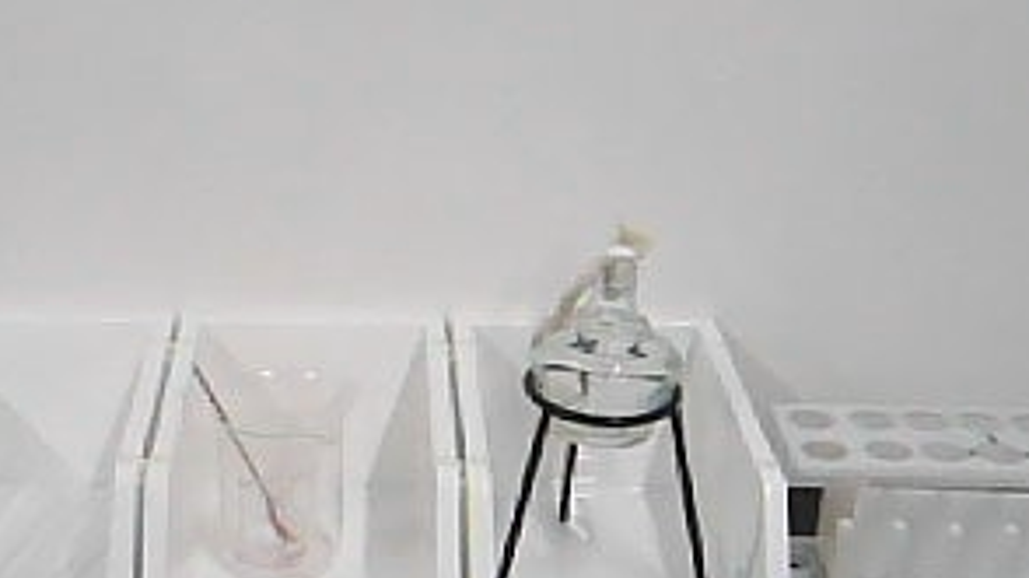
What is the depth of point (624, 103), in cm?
94.9
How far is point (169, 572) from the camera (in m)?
0.963
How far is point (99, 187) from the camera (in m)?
0.980
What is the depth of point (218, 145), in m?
0.968
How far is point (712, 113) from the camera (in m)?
0.950
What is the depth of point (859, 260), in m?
0.988
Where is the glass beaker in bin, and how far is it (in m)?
(278, 422), 1.015 m
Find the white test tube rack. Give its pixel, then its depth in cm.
(964, 534), 93.3 cm
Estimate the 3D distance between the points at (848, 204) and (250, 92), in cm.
34.2
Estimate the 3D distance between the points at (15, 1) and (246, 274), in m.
0.200
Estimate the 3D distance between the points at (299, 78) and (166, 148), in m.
0.084
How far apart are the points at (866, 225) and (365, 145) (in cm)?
28.8
